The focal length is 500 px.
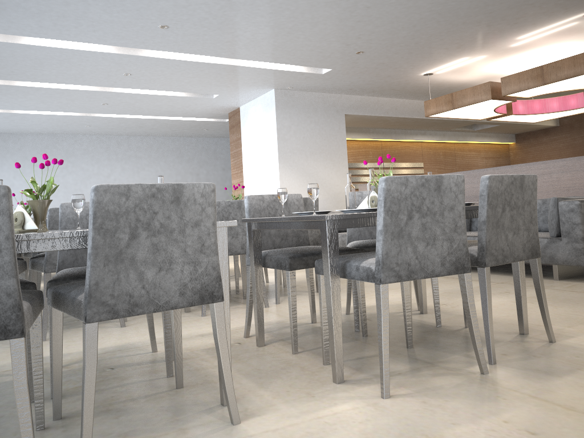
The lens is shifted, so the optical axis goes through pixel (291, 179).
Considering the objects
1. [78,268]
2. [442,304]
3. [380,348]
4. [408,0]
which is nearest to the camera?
[380,348]

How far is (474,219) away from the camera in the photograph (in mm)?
5369

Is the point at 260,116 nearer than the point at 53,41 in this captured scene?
No

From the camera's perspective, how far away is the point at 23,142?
32.3 feet

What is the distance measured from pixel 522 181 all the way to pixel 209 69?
482cm

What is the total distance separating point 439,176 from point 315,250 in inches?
33.1

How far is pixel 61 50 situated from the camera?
17.5 ft

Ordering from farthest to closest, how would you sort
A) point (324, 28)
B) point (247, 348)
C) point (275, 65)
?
point (275, 65), point (324, 28), point (247, 348)

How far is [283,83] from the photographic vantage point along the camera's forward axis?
7.22 m

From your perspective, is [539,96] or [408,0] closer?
[408,0]

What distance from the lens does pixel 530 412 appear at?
5.05ft

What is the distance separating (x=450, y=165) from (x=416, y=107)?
2613 millimetres

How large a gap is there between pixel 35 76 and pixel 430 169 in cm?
761

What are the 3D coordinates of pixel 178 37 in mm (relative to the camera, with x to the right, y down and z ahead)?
(-1162, -1450, 5148)

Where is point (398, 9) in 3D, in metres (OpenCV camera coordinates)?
(1.00, -1.60, 4.76)

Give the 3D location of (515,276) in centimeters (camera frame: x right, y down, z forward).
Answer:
(109, 47, 245)

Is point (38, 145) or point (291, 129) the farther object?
point (38, 145)

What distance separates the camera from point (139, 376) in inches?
83.8

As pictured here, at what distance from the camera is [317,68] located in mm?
6816

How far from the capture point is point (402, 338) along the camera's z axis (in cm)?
249

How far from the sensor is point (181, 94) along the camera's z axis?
762cm

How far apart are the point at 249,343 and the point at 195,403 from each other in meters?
0.81

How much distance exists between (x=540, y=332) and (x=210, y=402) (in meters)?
1.64
